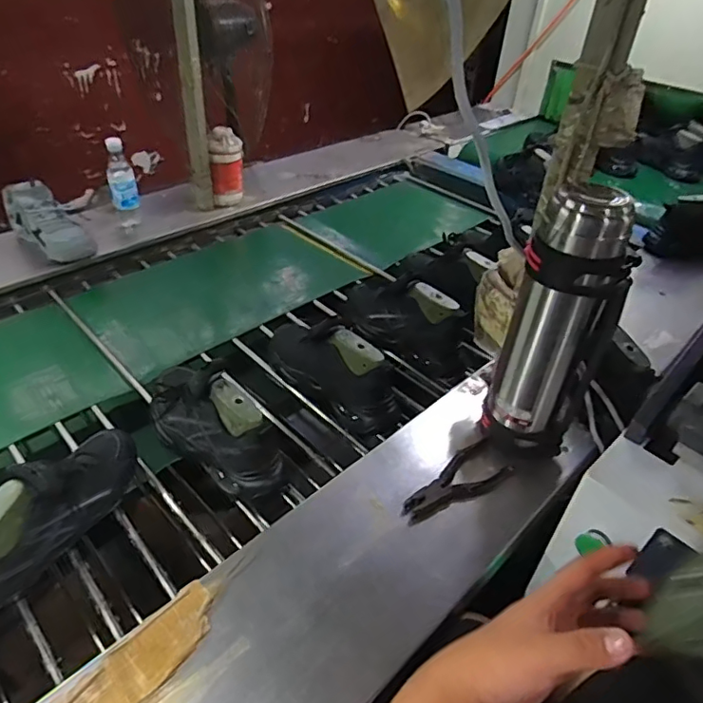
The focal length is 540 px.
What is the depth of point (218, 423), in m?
0.762
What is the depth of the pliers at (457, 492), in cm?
78.9
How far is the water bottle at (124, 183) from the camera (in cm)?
129.1
